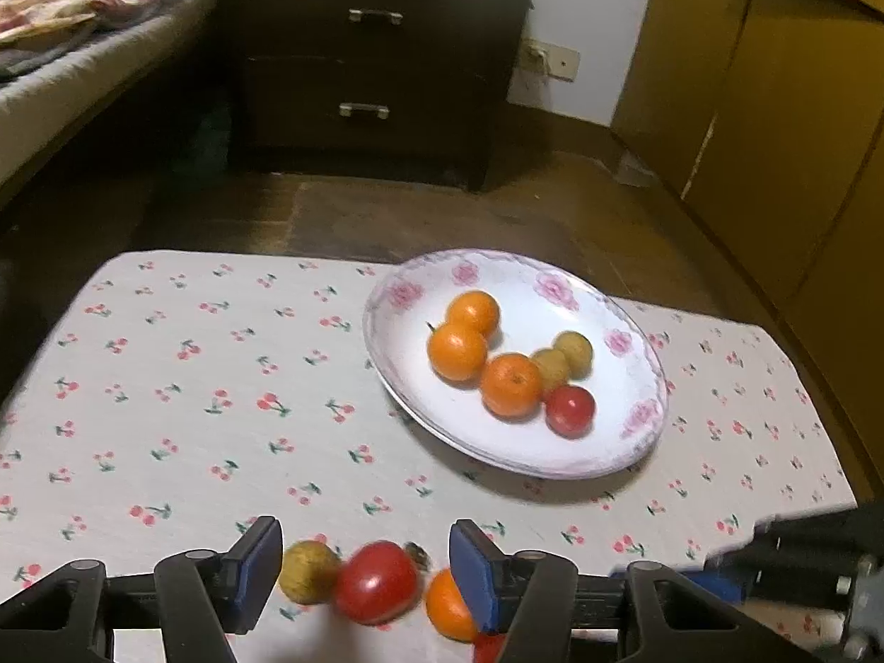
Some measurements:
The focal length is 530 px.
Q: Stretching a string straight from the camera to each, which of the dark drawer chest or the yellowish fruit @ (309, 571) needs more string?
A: the dark drawer chest
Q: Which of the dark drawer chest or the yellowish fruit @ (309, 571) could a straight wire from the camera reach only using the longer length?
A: the dark drawer chest
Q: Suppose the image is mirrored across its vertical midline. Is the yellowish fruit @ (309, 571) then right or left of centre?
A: right
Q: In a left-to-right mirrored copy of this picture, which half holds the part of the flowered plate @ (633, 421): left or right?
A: left
